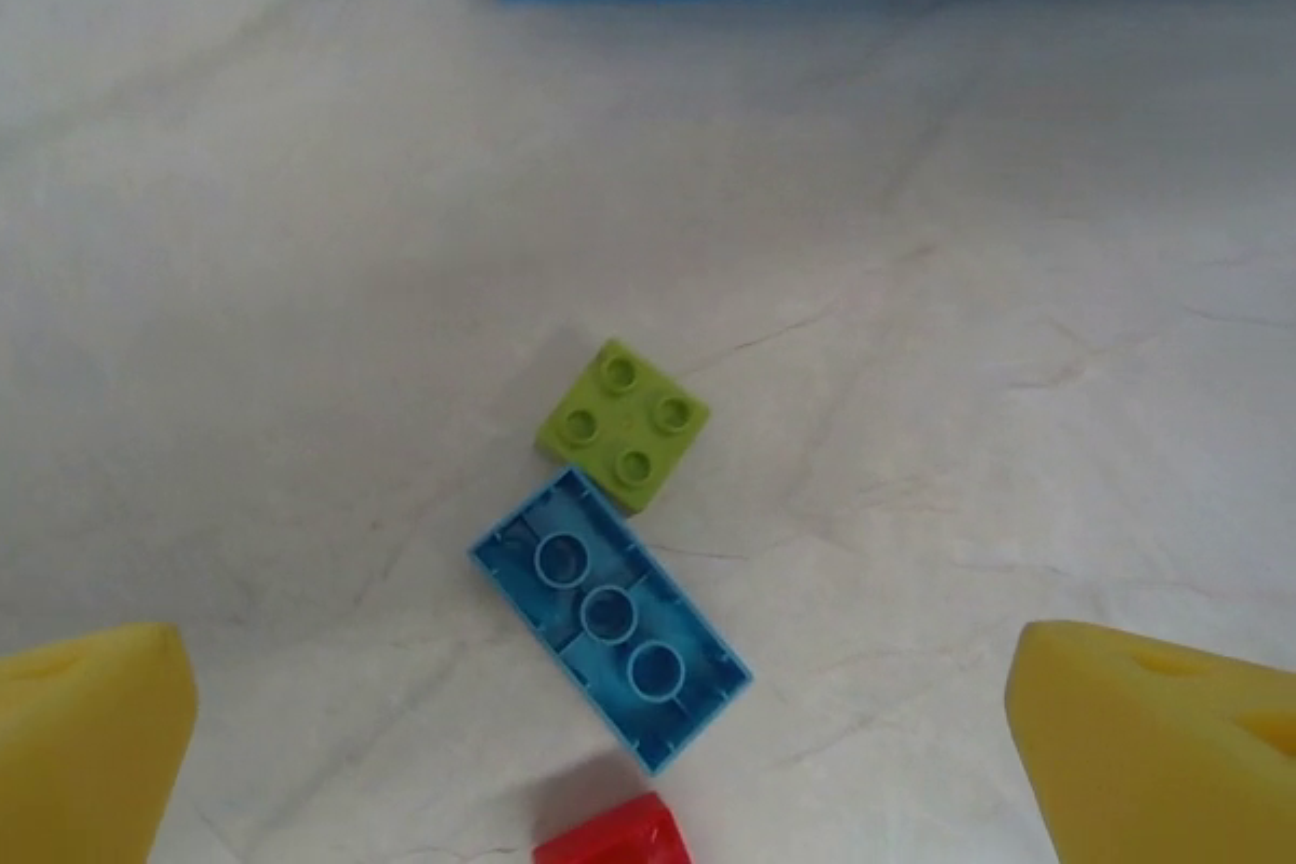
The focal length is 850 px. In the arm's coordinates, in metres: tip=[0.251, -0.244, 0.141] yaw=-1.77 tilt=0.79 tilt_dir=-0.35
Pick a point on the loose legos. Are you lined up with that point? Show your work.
Loose legos: pixel (610, 616)
Where the gripper would land, going straight down: (523, 647)
Gap right in the picture ~ 0.018 m
Gap up in the picture ~ 0.008 m
Picture right, in the arm's axes = (cos(yaw), sin(yaw)) = (cos(-1.77), sin(-1.77)) = (-0.198, -0.980)
Picture up, in the arm's axes = (-sin(yaw), cos(yaw)) = (0.980, -0.198)
Move = gap right * picture right + gap up * picture up = 0.018 * (-0.198, -0.980) + 0.008 * (0.980, -0.198) = (0.004, -0.019) m
New position = tip + move = (0.251, -0.244) + (0.004, -0.019) = (0.255, -0.263) m
Distance to move = sqrt(0.004**2 + (-0.019)**2) = 0.019 m
Lined up (within 0.02 m)? 0.019 < 0.02, so yes
